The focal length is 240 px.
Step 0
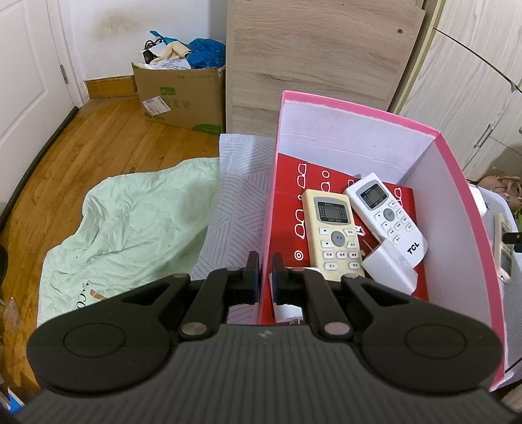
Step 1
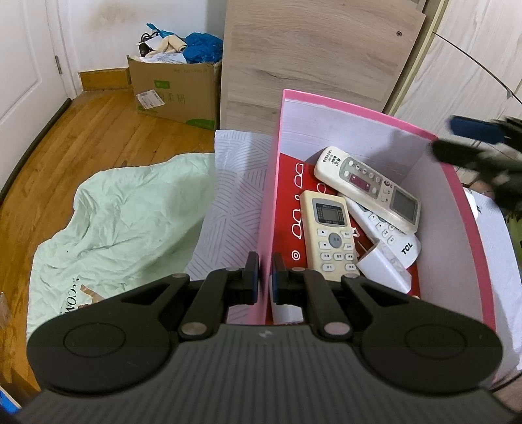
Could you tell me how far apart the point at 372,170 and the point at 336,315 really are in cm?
Roughly 24.6 cm.

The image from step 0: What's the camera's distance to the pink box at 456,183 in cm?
Roughly 20.5 cm.

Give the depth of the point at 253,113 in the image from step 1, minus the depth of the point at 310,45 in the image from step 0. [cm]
18.4 cm.

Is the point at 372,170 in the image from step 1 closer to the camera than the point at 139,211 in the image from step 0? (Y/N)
Y.

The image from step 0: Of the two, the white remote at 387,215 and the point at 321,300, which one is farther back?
The white remote at 387,215.

